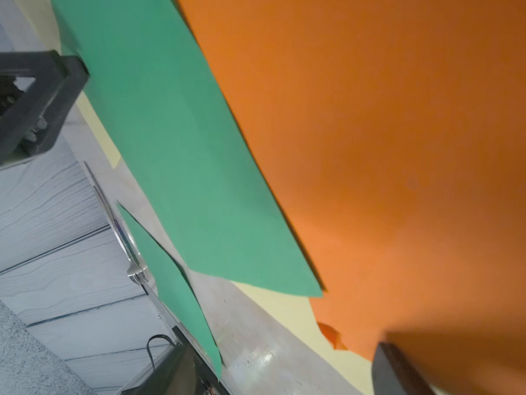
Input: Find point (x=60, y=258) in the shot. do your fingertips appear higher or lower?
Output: Lower.
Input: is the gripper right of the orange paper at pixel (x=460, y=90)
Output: No.
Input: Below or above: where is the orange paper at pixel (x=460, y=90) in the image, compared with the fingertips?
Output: Above.
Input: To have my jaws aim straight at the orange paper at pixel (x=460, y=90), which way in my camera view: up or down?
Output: Up.
